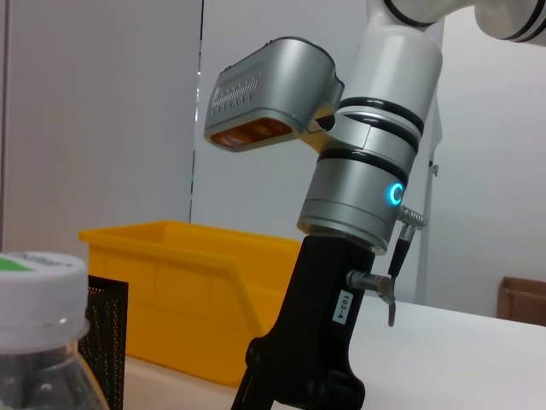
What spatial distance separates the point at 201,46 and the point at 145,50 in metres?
0.17

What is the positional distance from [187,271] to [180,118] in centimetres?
46.5

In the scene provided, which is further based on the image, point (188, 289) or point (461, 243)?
point (461, 243)

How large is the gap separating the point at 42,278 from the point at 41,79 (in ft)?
1.75

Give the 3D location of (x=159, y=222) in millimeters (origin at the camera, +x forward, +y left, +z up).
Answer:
(630, 131, -18)

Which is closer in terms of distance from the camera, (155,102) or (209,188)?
(155,102)

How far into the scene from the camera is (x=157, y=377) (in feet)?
1.59

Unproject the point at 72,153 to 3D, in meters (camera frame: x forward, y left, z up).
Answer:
(0.655, 0.244, 0.068)

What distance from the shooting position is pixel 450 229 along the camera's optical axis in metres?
2.43

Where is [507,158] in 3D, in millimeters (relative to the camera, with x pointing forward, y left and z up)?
(2319, -1060, 216)

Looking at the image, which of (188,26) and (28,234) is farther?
(188,26)

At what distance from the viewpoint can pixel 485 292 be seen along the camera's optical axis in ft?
7.90

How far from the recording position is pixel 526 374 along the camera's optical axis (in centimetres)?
56.2

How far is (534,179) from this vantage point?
7.551 ft

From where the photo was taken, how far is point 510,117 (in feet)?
7.52

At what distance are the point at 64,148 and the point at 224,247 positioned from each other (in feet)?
0.77

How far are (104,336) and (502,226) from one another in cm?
231.6

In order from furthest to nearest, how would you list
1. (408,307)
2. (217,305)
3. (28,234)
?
(408,307) > (28,234) > (217,305)

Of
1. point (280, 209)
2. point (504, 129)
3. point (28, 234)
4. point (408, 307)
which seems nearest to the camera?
point (28, 234)

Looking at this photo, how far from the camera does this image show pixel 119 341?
38.0cm

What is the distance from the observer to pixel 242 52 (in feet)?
2.94

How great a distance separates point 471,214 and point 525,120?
0.47 meters

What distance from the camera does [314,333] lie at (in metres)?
0.33
